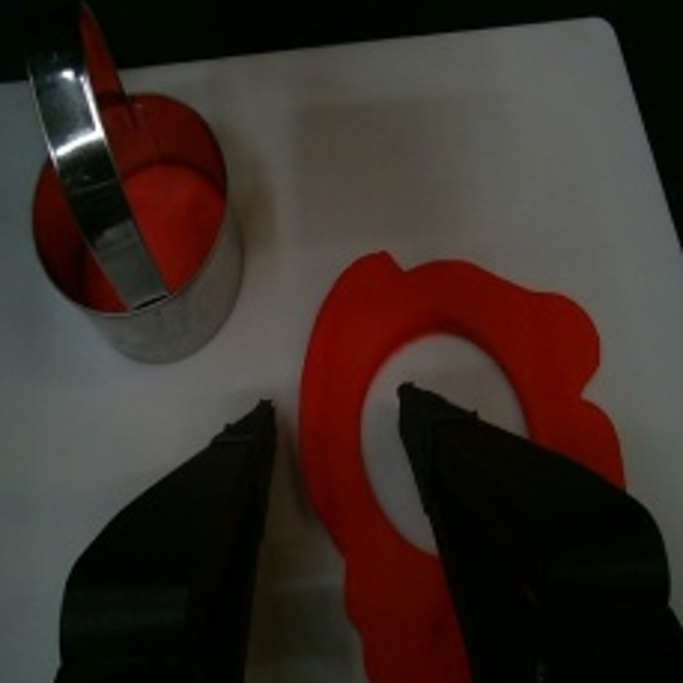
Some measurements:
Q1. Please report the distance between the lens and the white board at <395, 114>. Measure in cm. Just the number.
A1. 17.9

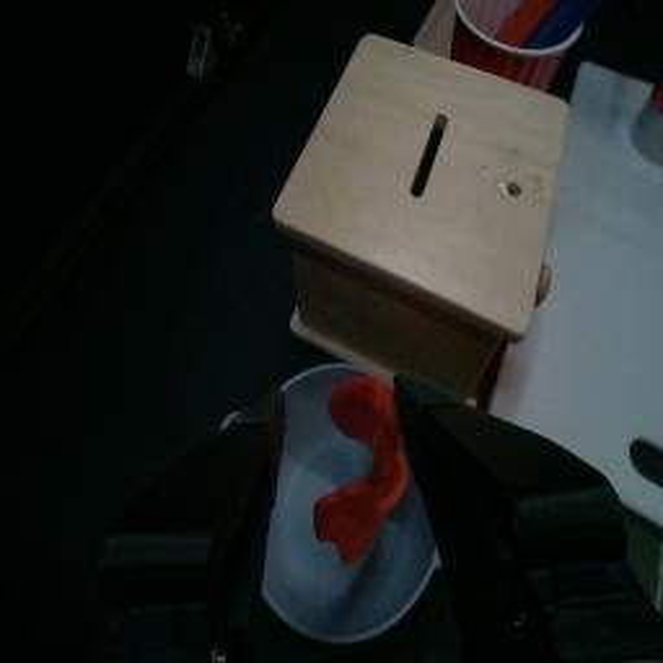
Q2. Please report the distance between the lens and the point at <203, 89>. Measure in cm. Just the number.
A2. 49.0

